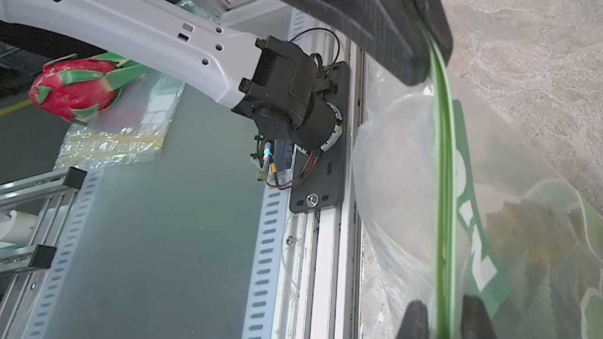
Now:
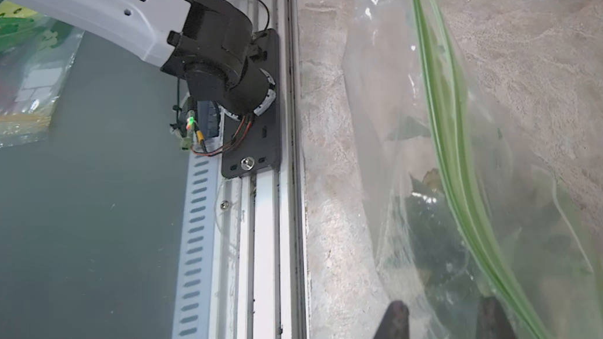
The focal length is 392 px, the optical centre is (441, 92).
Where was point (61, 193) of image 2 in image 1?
[166, 209]
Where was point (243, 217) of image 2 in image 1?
[306, 255]
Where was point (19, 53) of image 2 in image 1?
[147, 79]
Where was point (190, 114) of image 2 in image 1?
[267, 146]
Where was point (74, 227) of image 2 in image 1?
[172, 242]
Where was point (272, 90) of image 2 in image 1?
[339, 125]
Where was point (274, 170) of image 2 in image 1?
[336, 209]
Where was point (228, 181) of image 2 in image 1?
[295, 215]
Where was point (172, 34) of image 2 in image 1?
[244, 81]
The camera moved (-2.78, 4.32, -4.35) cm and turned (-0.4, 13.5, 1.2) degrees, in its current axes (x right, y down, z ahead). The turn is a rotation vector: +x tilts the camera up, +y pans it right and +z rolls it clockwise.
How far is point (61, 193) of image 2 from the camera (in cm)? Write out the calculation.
Same point in image 1: (166, 209)
Lens distortion: small, but non-square pixels can throw off triangulation
Depth by eye ≈ 51.2 cm
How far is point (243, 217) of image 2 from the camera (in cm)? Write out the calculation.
Same point in image 1: (306, 255)
Lens distortion: small, but non-square pixels can throw off triangulation
Depth by eye ≈ 46.2 cm
